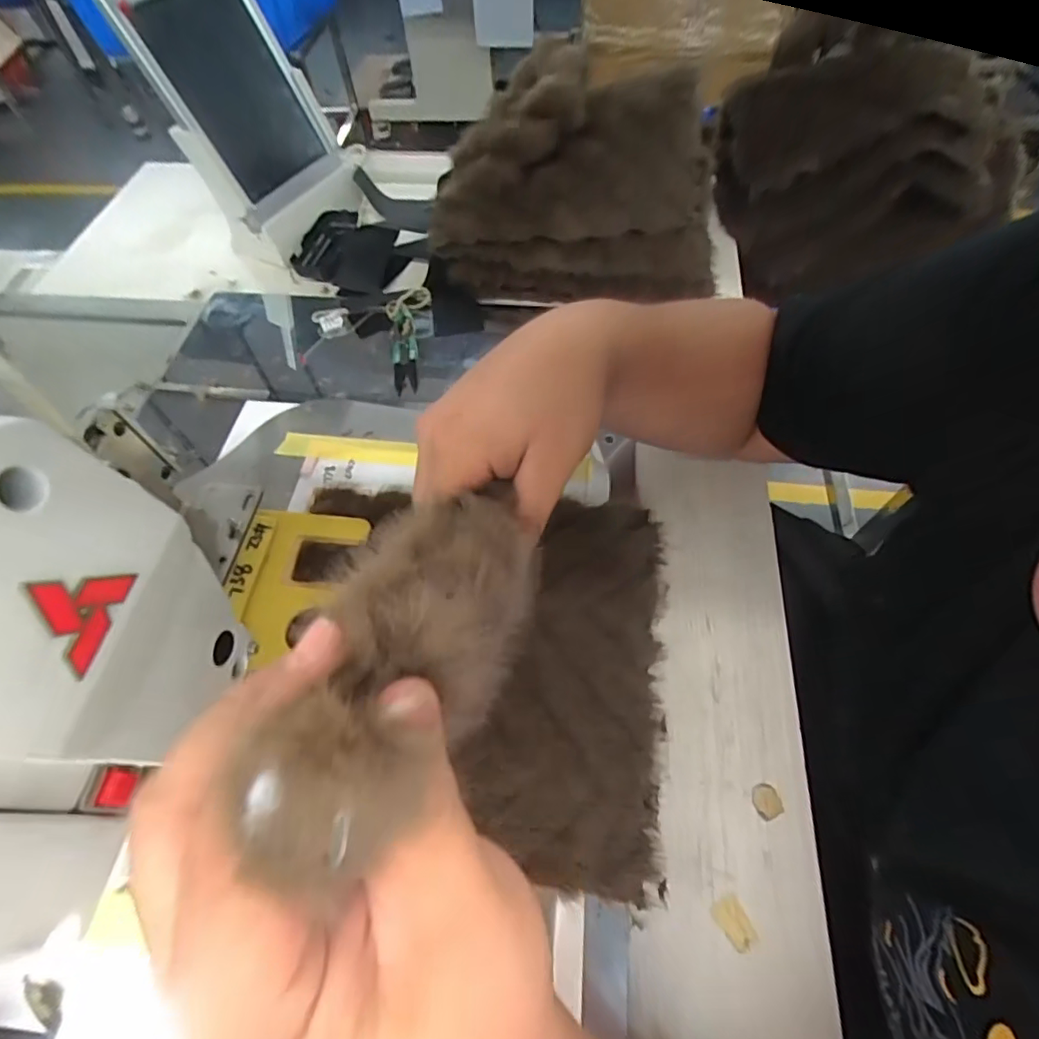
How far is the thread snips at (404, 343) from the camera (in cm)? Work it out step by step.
Endpoints: (401, 300), (400, 397)
True size ≈ 9.5 cm
Size in pixels = √((401 - 400)² + (397 - 300)²) = 97 px
Focal length ≈ 540 px
Depth = focal length · true size / size in pixels = 540 · 9.5 / 97 = 52.9 cm
